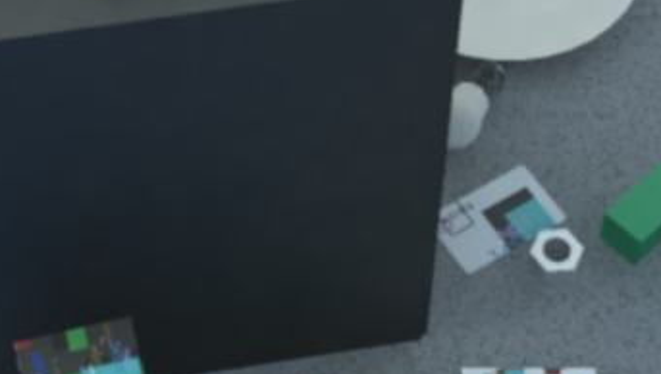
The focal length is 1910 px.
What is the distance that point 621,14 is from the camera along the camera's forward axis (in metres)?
1.436

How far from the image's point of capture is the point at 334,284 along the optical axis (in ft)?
4.013

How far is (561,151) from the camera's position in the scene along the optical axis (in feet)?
4.575

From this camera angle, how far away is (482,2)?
4.791 feet

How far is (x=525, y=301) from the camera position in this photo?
52.31 inches
